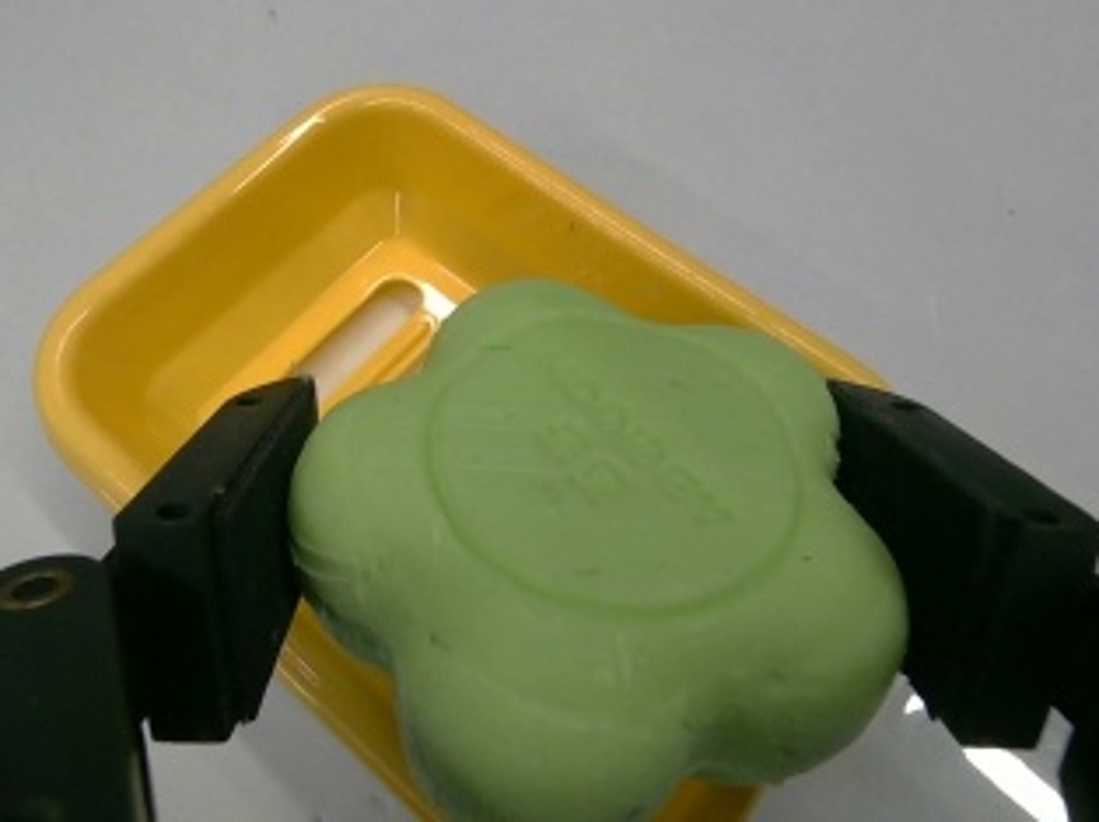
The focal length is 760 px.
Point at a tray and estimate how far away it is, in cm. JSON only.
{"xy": [390, 208], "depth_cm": 16.2}
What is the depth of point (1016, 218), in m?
0.178
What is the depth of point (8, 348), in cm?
16.4
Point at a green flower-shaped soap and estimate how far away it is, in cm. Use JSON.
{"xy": [586, 550], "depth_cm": 6.7}
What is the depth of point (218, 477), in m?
0.073
